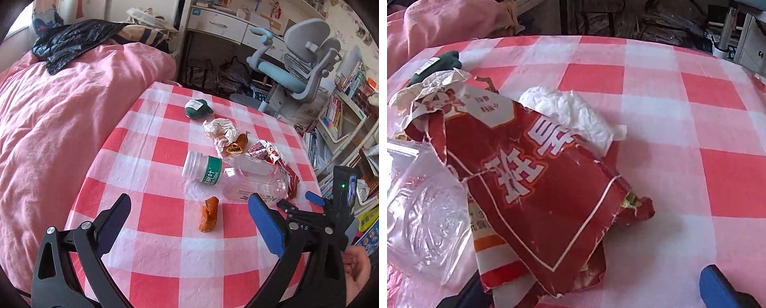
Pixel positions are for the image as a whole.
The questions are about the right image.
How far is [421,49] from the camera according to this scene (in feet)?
1.186

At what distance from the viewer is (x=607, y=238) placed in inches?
4.55

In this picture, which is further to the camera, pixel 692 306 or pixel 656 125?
pixel 656 125

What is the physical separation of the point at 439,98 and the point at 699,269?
0.499ft

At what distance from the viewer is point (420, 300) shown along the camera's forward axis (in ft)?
0.314

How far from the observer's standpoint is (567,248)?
0.095 metres

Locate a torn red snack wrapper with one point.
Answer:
(540, 197)

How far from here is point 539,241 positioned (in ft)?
0.311

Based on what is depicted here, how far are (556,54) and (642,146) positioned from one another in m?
0.162

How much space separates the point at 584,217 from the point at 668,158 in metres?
0.076

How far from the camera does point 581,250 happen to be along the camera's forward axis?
0.095 metres

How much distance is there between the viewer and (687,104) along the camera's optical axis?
0.189 m

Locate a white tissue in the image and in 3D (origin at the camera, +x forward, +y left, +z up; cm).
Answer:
(572, 111), at (15.1, 0.3, 2.6)

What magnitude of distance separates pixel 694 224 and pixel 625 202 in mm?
45

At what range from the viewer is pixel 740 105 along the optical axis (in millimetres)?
188

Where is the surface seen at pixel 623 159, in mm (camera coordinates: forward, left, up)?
(151, -29, -3)

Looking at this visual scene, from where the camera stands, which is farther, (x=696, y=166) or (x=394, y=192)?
(x=696, y=166)

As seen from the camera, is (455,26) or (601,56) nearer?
(601,56)

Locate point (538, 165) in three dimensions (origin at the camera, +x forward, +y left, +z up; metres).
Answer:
(0.121, 0.019, -0.005)

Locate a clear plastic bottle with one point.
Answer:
[394,204]
